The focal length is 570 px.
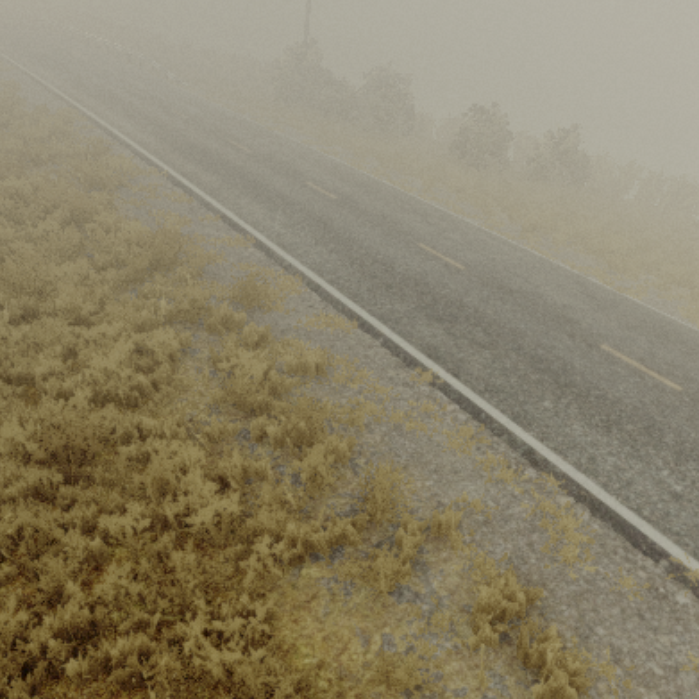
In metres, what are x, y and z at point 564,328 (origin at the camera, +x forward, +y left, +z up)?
(11.07, -4.36, 0.43)

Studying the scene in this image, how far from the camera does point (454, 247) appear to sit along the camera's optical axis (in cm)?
1501

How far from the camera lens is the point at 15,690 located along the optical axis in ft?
14.3

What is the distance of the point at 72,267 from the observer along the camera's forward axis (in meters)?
10.9

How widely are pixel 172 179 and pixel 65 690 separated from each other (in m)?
15.4

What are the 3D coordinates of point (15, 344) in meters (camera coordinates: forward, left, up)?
(8.84, 4.57, 0.02)

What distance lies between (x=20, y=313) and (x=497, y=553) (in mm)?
8095

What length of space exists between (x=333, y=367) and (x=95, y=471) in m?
3.75

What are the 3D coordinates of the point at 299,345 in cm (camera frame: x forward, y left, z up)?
(959, 74, 3)

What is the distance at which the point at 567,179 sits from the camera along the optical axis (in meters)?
26.1

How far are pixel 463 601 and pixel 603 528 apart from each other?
7.26 ft

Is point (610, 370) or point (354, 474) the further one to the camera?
point (610, 370)

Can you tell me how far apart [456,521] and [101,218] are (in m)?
10.5

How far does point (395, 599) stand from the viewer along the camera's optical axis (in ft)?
17.7

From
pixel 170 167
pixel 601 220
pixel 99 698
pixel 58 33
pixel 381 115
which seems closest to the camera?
pixel 99 698

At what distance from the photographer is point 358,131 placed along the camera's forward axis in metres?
31.5

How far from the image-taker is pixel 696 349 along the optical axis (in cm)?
1103

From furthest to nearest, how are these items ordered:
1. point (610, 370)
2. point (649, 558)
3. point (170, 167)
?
1. point (170, 167)
2. point (610, 370)
3. point (649, 558)

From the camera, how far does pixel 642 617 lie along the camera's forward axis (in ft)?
17.4

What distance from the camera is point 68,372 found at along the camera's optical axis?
854cm

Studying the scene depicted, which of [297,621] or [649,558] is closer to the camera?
[297,621]

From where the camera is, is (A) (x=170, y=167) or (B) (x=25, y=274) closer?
(B) (x=25, y=274)
